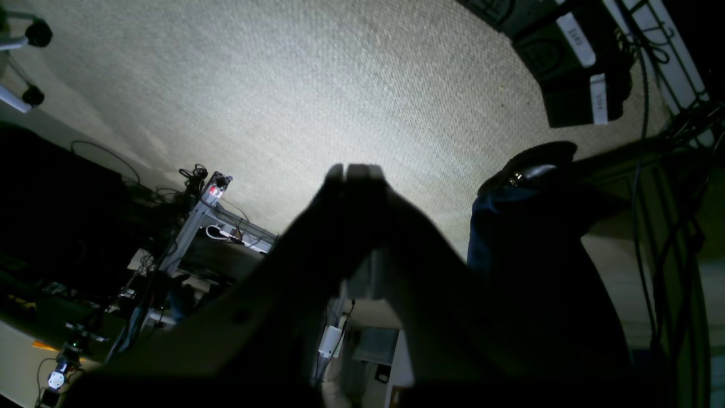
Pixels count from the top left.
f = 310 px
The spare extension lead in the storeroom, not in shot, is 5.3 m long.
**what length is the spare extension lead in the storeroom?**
The spare extension lead is 5.3 m long.

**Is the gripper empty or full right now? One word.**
Empty

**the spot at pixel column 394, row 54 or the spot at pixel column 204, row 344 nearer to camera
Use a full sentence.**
Of the spot at pixel column 204, row 344 and the spot at pixel column 394, row 54, the one nearer the lens is the spot at pixel column 204, row 344.

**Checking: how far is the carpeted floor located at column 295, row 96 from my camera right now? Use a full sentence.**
From the lens, the carpeted floor located at column 295, row 96 is about 706 mm away.

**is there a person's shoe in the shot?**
Yes, there's a dark shoe on the right.

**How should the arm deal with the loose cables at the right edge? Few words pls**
Steer clear, don't snag them.

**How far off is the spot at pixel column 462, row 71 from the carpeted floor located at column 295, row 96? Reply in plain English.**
Straight-line distance, the carpeted floor located at column 295, row 96 to the spot at pixel column 462, row 71: 364 mm.

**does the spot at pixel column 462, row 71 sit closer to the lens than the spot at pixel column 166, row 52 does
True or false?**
true

